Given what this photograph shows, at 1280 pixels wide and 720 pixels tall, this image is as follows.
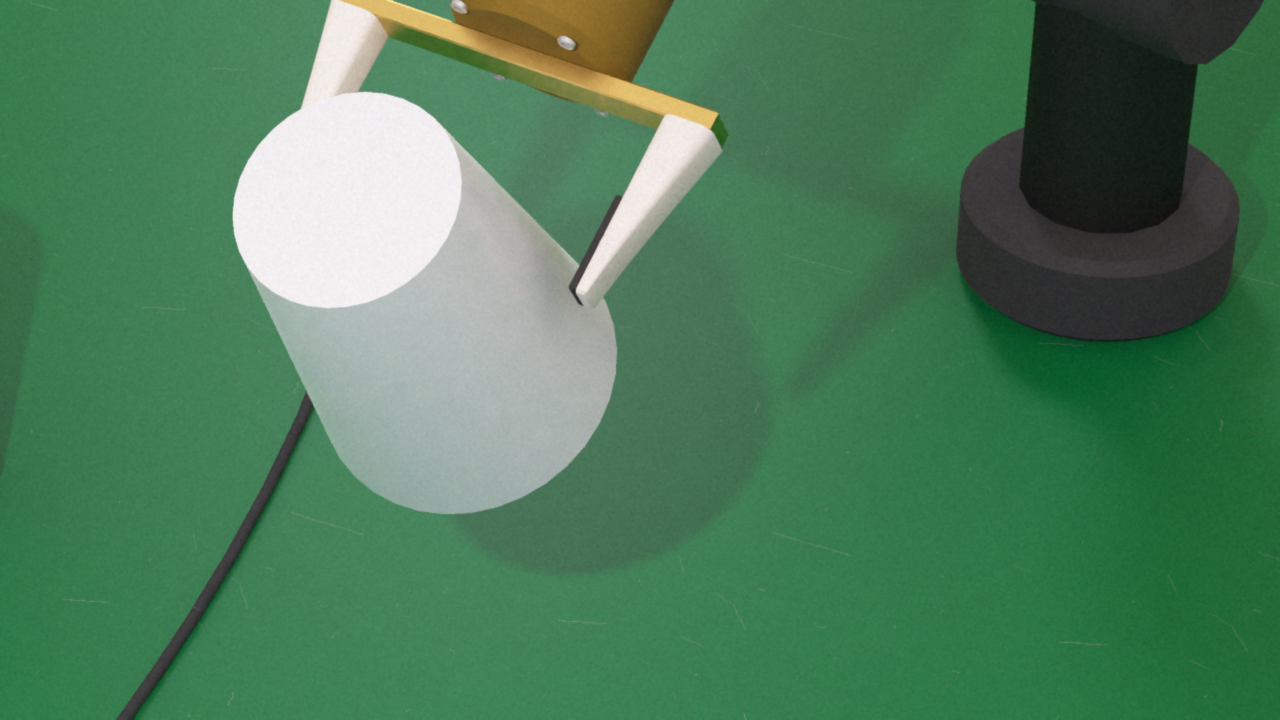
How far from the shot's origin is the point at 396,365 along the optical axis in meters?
0.938

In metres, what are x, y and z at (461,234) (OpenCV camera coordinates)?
(-0.046, -0.032, 0.920)

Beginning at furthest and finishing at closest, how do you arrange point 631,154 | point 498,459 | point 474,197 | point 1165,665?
point 631,154 → point 1165,665 → point 498,459 → point 474,197

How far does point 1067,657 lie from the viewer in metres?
1.143

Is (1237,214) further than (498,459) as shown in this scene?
Yes

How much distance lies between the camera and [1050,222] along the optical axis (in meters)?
1.276

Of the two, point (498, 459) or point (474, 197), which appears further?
point (498, 459)

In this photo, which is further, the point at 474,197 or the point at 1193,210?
the point at 1193,210

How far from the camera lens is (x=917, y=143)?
1379 millimetres

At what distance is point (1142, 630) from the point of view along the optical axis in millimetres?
1154

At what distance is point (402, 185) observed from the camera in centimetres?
92.3

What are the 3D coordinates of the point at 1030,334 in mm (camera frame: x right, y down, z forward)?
(139, -9, 1281)

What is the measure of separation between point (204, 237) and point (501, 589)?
0.749 ft

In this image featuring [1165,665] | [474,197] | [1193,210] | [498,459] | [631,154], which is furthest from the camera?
[631,154]

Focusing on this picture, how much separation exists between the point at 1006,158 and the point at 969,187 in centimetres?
2.3

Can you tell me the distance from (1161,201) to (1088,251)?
0.108 ft

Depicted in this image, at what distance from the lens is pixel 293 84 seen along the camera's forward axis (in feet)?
4.616

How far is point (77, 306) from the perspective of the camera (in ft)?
4.225

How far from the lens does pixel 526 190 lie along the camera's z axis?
1350 mm

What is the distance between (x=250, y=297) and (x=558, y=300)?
1.110 feet

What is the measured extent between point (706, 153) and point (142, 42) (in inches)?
20.25

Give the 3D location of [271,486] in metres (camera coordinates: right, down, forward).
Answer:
(-0.123, 0.042, 1.202)

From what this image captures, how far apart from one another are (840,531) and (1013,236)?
0.467ft
